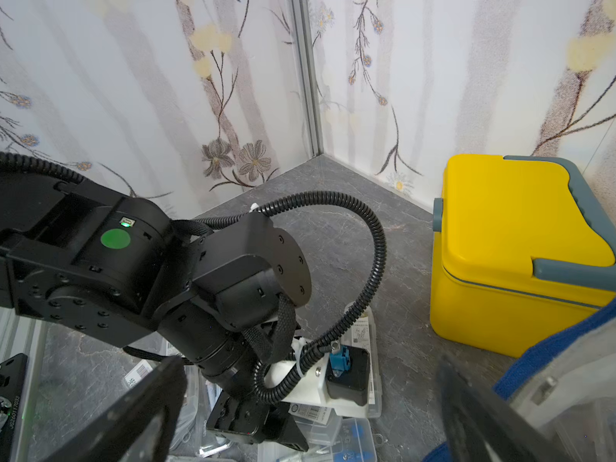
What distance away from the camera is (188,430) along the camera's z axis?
31.7 centimetres

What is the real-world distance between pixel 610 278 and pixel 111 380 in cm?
60.8

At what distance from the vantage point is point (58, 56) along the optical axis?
44.7cm

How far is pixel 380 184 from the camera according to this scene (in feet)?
2.191

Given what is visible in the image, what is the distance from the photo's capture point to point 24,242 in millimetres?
134

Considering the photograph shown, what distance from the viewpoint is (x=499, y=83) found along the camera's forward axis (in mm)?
385

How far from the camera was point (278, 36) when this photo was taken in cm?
62.7

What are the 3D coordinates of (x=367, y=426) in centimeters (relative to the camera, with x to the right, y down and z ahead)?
(6.8, 20.7, 30.3)

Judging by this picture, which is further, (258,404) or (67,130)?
(67,130)

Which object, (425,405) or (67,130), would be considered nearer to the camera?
(425,405)

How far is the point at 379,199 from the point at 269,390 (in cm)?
48.4

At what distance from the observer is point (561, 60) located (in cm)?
32.2

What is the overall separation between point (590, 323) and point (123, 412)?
211 millimetres

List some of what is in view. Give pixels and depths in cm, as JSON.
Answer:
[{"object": "box", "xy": [509, 247], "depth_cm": 27.6}]

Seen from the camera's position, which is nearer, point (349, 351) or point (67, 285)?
point (67, 285)

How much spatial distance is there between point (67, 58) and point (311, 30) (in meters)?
0.513

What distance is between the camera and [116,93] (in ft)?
1.681

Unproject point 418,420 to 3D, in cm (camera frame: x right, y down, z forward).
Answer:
(12.7, 20.4, 30.8)
